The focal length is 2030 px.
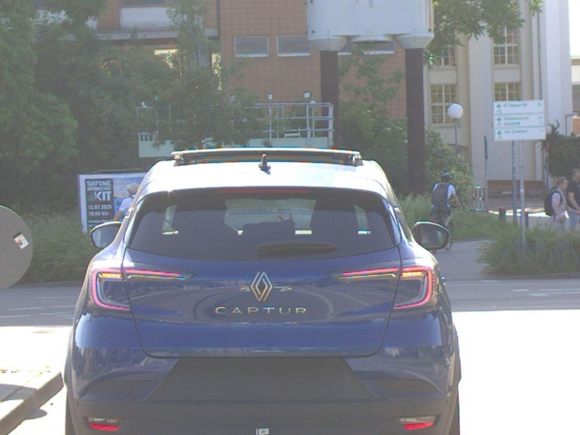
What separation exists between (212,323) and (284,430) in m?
0.54

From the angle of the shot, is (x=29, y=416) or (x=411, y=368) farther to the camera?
(x=29, y=416)

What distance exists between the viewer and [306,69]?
7823 cm

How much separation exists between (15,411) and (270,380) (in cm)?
361

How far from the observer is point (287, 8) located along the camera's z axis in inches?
3078

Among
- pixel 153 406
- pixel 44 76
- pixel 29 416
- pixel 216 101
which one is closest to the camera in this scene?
pixel 153 406

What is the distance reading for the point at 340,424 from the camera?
8.43m

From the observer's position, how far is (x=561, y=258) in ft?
126

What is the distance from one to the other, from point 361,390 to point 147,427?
0.90m

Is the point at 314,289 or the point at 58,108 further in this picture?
the point at 58,108

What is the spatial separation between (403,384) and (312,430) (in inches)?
16.9

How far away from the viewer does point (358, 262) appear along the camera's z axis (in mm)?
8625

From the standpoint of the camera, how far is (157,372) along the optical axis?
850 cm

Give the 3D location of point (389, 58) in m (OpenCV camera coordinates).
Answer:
(3.22, -5.13, 65.66)

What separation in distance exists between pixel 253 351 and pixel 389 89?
188ft

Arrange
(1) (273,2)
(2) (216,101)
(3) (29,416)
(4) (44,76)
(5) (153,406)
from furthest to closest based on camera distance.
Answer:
(1) (273,2)
(4) (44,76)
(2) (216,101)
(3) (29,416)
(5) (153,406)

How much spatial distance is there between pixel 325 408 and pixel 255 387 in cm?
31

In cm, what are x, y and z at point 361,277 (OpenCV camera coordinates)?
(30, 25, 852)

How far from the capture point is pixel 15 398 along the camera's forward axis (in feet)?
40.8

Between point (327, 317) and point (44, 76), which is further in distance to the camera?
point (44, 76)

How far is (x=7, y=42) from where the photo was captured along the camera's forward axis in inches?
2021

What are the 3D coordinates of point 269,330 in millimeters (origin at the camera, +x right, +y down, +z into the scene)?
(-84, 471, 8523)

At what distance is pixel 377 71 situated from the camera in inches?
2637
